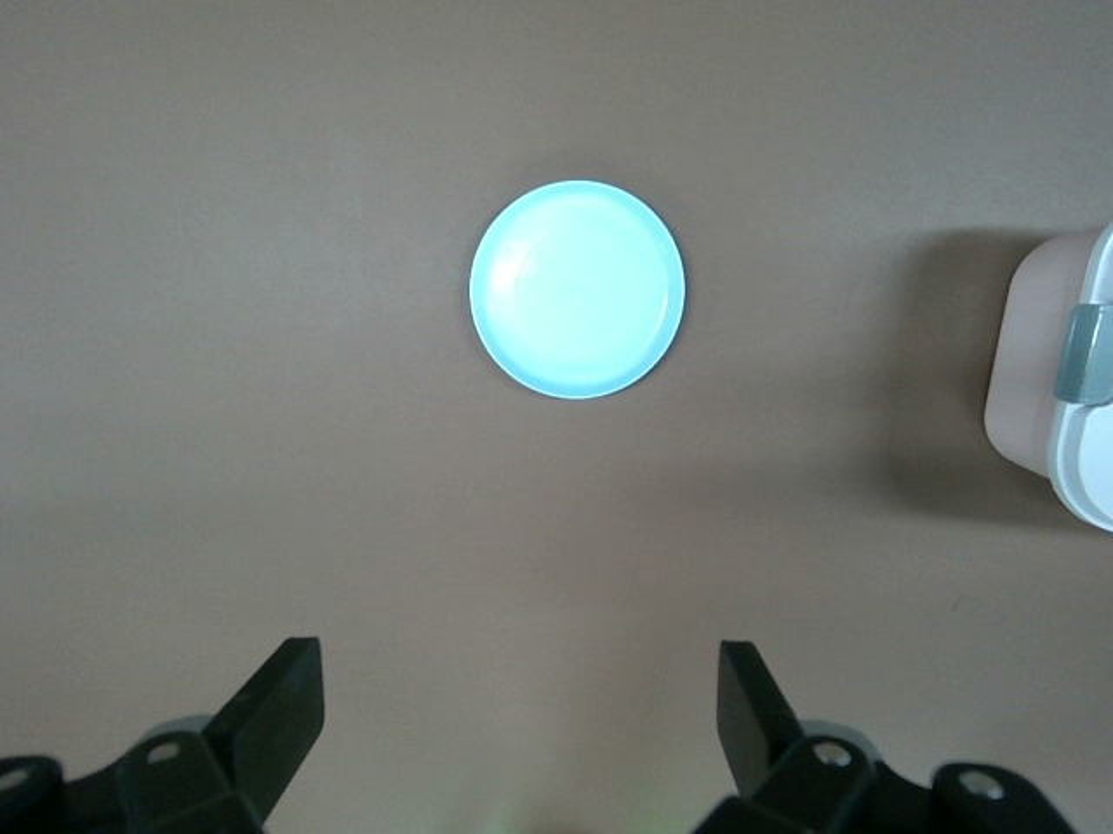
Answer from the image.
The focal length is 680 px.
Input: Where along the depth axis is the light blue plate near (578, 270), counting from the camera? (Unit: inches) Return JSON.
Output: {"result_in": 23.2}
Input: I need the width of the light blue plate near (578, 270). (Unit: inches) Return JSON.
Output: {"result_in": 7.3}
